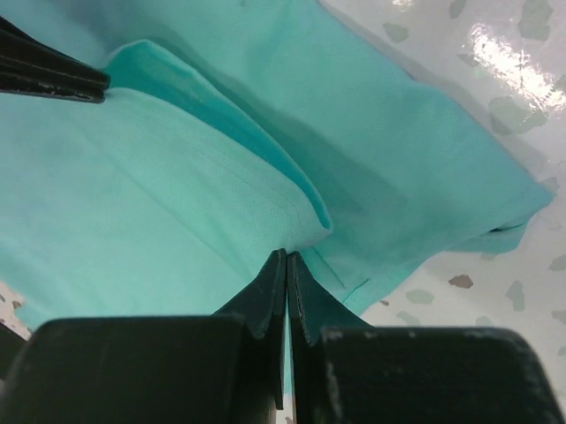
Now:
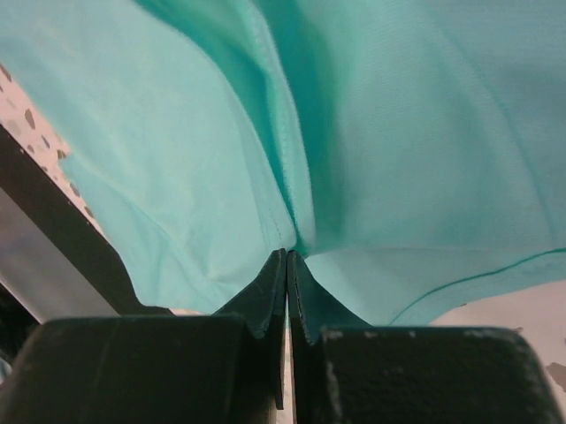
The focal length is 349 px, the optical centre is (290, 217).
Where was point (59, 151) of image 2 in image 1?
[14, 302]
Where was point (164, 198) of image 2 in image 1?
hidden
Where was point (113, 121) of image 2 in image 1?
[57, 269]
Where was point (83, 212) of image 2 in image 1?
hidden
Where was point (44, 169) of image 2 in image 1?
[2, 321]
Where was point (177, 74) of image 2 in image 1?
[97, 229]
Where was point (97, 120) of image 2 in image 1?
[44, 271]
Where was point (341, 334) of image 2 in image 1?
on the gripper
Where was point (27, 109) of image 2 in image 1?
out of view
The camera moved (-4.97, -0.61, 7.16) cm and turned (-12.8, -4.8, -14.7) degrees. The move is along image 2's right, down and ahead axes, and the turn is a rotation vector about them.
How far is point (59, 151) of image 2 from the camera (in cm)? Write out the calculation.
Same point in image 1: (14, 302)
Lens distortion: small
Corrected for the turn = (14, 302) rotated by (12.8, 4.8, 14.7) degrees = (58, 157)
Shift in y = 157 − 151 = 6 px, too small to triangulate
Depth by eye ≈ 29.5 cm
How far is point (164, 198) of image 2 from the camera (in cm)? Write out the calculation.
Same point in image 1: hidden, so can't triangulate
Depth by eye ≈ 24.4 cm
